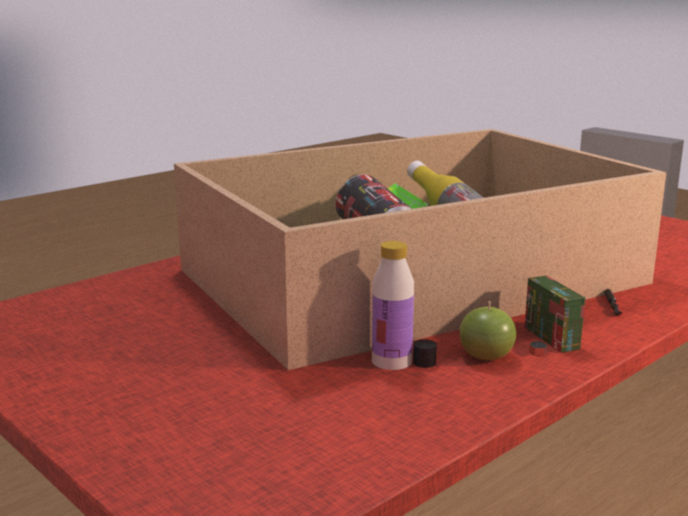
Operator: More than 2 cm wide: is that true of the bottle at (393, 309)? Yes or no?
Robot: Yes.
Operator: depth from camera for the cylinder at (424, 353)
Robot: Approx. 98.7 cm.
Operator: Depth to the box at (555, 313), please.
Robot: Approx. 103.2 cm.
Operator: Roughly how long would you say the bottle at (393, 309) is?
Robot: Approx. 15.2 cm.
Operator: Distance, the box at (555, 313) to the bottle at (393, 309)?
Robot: Approx. 21.4 cm.
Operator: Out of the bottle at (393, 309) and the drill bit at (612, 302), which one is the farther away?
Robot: The drill bit.
